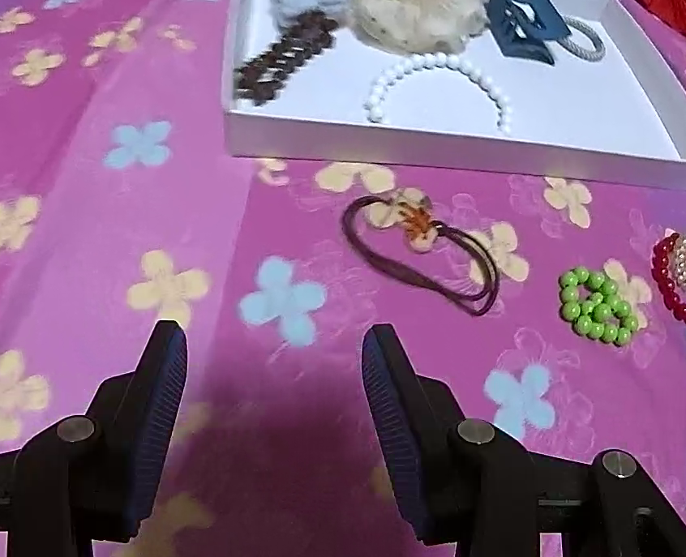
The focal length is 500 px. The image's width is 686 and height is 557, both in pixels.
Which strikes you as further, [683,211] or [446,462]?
[683,211]

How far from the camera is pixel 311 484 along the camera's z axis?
187mm

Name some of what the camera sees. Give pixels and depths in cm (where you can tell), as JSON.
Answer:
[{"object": "white tray", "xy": [441, 156], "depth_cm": 25.9}, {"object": "brown cord hair tie", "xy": [421, 249]}, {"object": "green bead bracelet", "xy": [599, 306]}, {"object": "cream scrunchie", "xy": [413, 2], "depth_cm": 29.7}, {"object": "red bead bracelet", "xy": [684, 293]}, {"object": "white bead bracelet", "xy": [441, 79]}]

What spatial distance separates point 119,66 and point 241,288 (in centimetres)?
17.5

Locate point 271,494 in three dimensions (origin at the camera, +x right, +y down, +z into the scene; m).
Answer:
(-0.025, 0.085, 0.182)

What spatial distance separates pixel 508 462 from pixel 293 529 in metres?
0.129

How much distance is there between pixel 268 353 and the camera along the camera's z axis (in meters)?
0.209

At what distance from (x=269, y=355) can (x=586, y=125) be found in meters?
0.265

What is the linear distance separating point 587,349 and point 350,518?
0.460 ft

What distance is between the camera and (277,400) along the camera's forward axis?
7.89 inches

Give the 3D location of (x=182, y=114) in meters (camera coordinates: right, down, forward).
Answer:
(-0.090, -0.093, 0.263)

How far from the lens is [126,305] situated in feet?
0.682

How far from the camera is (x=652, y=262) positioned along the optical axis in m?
0.264

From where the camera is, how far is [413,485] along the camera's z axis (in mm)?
79

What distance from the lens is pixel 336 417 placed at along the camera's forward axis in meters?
0.201

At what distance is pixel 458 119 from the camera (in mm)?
290

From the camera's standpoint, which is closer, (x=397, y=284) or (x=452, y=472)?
(x=452, y=472)

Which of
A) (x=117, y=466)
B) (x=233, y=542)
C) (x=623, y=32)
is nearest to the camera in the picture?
(x=117, y=466)
